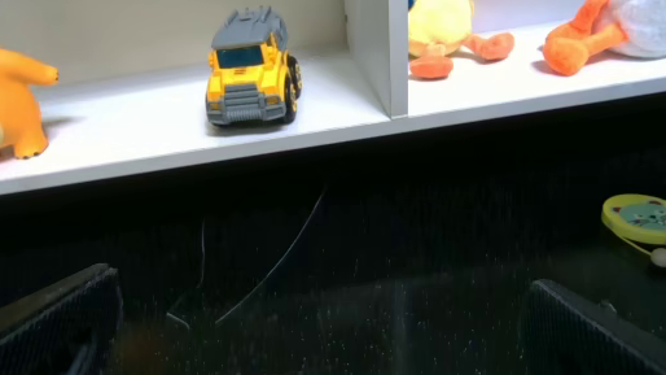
How much distance separates the camera from pixel x=156, y=363?
10.2 inches

Work out how far pixel x=461, y=301 is from the camera's viewpoint.
11.2 inches

How far apart, point to point, are pixel x=344, y=199 and pixel x=623, y=160?
10.0 inches

Distance from pixel x=224, y=70 to pixel x=377, y=9?
4.6 inches

